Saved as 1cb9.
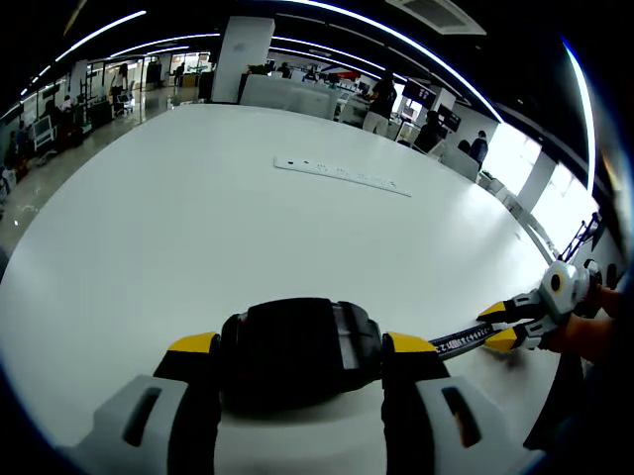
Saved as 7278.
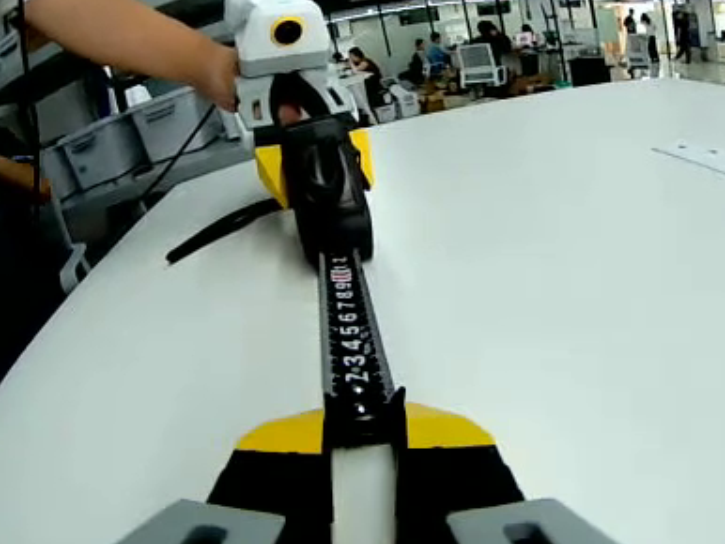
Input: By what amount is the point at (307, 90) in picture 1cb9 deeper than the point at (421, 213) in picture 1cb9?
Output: 15.5 inches
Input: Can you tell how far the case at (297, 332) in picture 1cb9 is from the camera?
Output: 3.0 inches
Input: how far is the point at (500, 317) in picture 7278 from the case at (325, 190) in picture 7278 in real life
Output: 4.5 inches
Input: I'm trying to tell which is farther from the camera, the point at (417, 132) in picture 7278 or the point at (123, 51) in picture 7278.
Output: the point at (417, 132) in picture 7278
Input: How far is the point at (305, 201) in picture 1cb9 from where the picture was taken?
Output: 11.2 inches
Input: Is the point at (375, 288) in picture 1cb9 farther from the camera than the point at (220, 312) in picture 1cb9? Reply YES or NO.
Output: YES
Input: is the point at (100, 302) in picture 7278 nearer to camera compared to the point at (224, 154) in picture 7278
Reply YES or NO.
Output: YES
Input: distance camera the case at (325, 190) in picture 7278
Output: 8.4 inches
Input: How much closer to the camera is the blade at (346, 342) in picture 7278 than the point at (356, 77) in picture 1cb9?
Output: 177.7 inches
